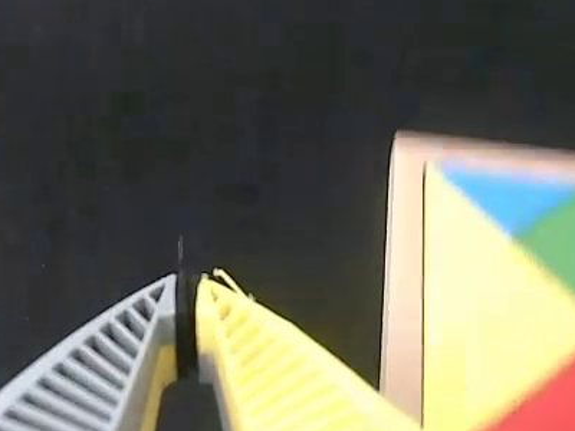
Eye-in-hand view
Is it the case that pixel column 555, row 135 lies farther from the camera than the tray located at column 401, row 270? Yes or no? yes
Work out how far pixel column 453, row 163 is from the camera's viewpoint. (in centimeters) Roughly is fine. 22 cm
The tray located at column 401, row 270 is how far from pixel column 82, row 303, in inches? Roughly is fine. 4 in
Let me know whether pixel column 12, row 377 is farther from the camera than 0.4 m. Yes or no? no
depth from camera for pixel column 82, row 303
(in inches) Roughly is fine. 7 in
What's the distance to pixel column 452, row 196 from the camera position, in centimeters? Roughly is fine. 21 cm
